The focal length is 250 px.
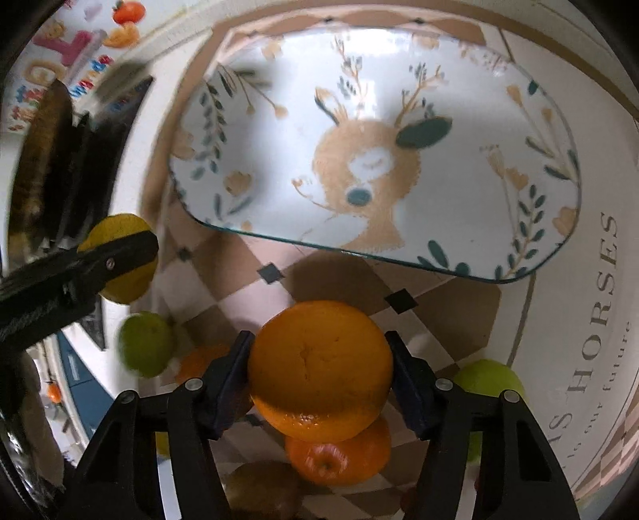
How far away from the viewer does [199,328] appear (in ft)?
0.584

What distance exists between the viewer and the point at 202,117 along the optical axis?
5.98 inches

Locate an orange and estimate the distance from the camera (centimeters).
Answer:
(319, 367), 8.6 centimeters

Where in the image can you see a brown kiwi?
(260, 488)

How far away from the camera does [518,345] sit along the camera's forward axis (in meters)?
0.113

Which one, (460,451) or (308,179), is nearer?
(460,451)

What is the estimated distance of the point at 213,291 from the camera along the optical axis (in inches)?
6.78

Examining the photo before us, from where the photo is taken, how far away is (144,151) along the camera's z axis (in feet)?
0.664

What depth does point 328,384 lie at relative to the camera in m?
0.083

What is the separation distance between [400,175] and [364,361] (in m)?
0.100

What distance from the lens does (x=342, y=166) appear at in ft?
0.443

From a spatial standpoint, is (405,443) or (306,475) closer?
(306,475)

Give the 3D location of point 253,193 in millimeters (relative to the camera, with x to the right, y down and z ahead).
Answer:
(-42, -50, 148)

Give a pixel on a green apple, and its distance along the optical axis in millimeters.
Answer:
(489, 378), 91 millimeters

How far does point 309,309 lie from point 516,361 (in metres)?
0.138

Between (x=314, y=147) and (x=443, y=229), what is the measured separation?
9.0cm

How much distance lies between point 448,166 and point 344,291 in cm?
9.6

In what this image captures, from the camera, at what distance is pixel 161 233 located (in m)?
0.190

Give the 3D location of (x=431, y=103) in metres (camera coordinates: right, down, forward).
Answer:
(0.071, -0.106, 0.117)

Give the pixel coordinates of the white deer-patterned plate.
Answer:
(279, 132)

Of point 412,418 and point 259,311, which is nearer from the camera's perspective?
point 412,418
